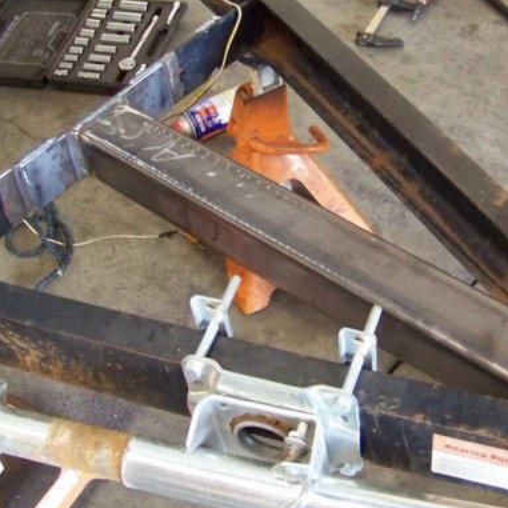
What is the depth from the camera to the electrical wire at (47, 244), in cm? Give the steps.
Opposite edges: (23, 221), (63, 275)
Physical size across the line of sight ≈ 11.9 cm
Size in the image = √((63 − 23)² + (275 − 221)²) = 67 px
Focal length ≈ 970 px
Depth = focal length × physical size ÷ size in the image = 970 × 11.9 ÷ 67 = 172.3 cm
